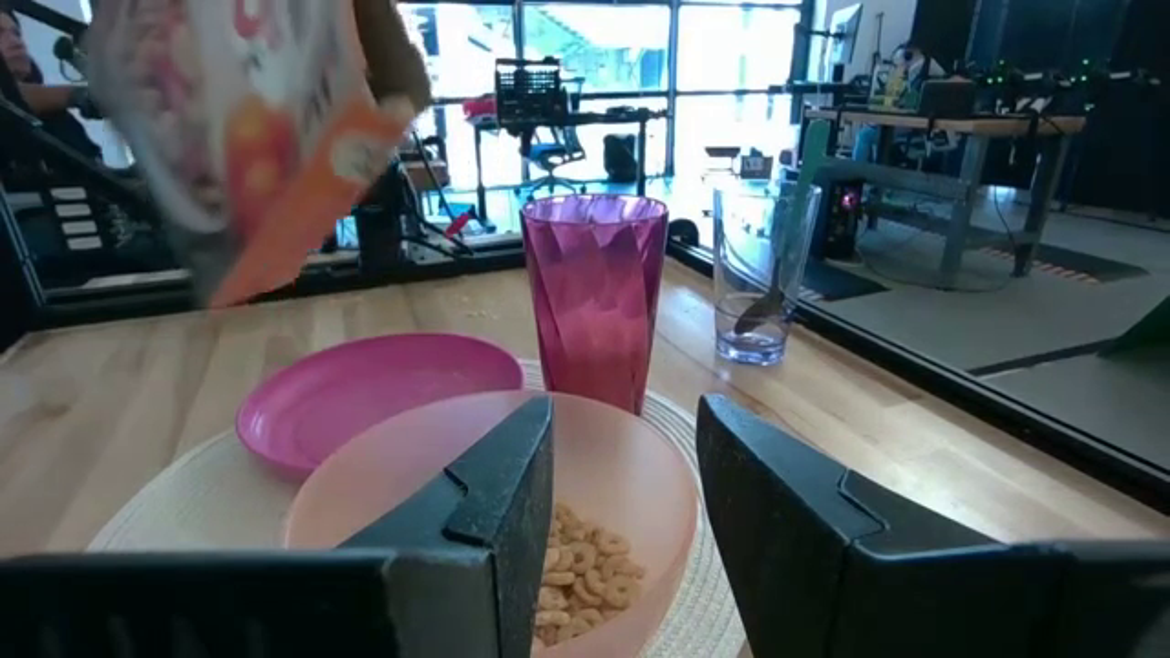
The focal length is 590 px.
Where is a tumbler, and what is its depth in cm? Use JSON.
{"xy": [593, 298], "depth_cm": 34.0}
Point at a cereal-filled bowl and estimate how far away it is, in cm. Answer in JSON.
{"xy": [629, 503], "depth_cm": 29.1}
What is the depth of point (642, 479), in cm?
28.5
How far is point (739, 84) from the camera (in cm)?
477.1
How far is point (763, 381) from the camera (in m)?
0.48
